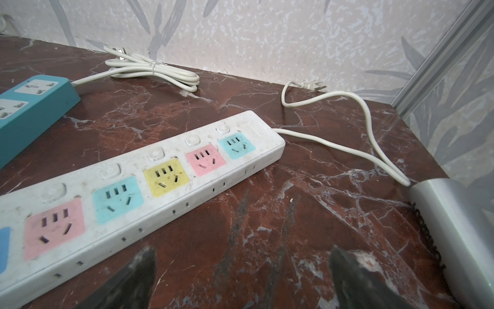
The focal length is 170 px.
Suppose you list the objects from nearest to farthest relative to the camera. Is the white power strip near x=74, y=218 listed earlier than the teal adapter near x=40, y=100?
Yes.
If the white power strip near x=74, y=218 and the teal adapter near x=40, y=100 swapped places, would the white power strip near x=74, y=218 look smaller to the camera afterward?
Yes.
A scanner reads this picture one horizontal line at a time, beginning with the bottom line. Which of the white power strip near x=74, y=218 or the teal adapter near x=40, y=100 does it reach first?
The white power strip.
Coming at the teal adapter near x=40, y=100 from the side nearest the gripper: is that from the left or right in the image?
Right.
